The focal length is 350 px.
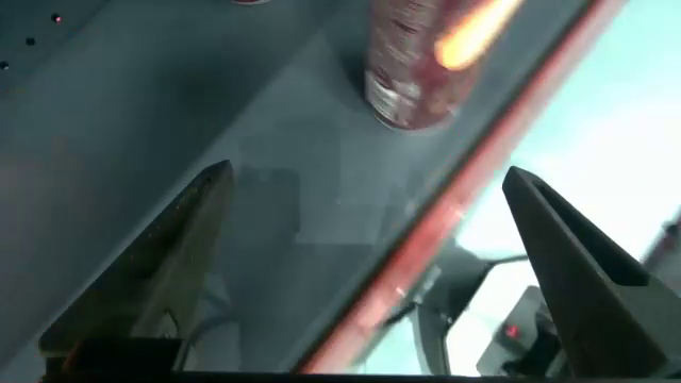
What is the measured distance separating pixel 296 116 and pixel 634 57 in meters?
0.256

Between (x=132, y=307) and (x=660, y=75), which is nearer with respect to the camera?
(x=132, y=307)

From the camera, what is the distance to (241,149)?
0.236m

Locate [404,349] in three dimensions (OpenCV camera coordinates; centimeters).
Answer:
(3.7, 8.8, 20.1)

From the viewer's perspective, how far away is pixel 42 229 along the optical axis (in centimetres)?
22.2

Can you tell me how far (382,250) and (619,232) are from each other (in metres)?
0.155

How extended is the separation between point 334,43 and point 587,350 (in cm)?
24.3

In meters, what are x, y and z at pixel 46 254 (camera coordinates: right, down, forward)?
(-0.187, 0.037, 0.218)

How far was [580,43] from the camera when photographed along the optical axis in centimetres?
26.2

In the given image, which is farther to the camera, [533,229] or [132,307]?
[533,229]

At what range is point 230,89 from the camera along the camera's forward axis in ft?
0.812

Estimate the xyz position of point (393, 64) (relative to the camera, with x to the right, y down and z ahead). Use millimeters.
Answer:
(26, -65, 171)

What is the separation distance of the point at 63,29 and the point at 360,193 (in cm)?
25.2

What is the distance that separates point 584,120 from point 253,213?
239 millimetres

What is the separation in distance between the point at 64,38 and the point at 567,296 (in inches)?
13.50

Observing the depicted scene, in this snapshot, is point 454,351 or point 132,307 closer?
point 132,307

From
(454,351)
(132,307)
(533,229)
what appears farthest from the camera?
(454,351)

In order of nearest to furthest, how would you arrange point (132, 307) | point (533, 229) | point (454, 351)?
point (132, 307) < point (533, 229) < point (454, 351)

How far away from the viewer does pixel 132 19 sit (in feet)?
0.852

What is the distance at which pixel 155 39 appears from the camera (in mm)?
257

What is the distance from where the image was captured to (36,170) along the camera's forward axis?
0.758 feet

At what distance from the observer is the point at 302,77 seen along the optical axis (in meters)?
0.253

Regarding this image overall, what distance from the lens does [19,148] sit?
234 millimetres
